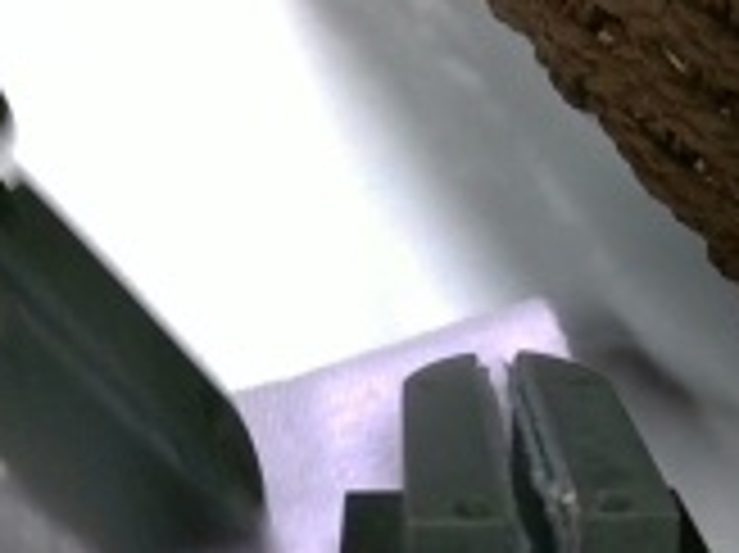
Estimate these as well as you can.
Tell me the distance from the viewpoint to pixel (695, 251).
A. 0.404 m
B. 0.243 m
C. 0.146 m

C

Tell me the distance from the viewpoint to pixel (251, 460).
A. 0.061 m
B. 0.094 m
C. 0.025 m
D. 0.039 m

B

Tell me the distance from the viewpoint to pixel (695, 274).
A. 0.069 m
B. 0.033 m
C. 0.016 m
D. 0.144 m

D

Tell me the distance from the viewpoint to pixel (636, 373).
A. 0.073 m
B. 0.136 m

B

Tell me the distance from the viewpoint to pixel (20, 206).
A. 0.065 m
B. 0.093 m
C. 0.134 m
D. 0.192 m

B

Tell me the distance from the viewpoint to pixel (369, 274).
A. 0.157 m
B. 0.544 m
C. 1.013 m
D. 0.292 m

A

